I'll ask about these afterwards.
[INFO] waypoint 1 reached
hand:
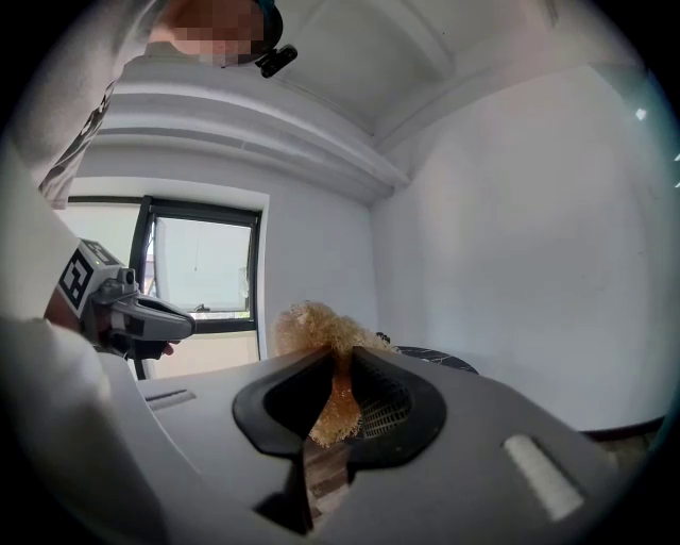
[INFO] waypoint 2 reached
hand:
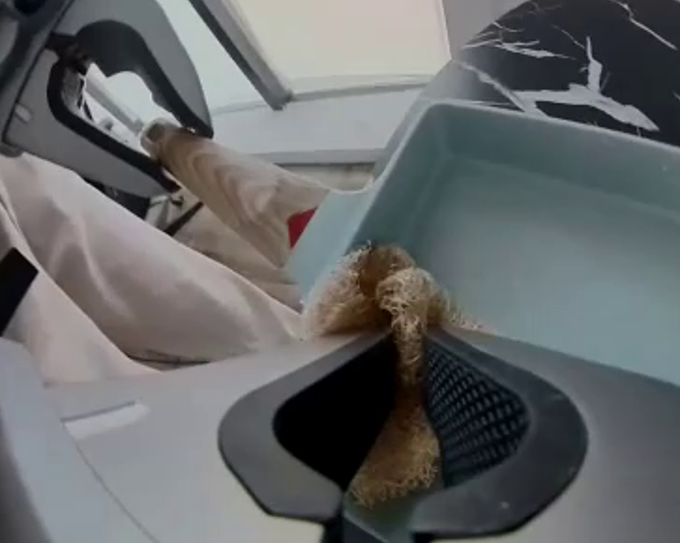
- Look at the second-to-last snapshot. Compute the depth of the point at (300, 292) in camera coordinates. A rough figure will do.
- approx. 1052 mm
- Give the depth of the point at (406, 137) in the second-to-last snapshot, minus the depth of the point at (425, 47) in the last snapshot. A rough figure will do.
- 359 mm
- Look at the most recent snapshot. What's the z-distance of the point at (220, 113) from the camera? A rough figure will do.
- approx. 1593 mm
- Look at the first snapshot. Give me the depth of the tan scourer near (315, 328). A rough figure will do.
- approx. 107 mm
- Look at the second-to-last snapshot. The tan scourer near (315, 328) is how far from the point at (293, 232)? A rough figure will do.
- approx. 1038 mm
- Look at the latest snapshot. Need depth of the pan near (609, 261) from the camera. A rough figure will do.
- approx. 87 mm
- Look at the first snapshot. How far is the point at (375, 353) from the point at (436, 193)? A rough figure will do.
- approx. 1250 mm
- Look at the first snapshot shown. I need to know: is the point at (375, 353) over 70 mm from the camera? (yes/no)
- yes
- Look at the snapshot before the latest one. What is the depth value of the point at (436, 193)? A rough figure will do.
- approx. 982 mm
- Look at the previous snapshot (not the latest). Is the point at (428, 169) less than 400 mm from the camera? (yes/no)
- no
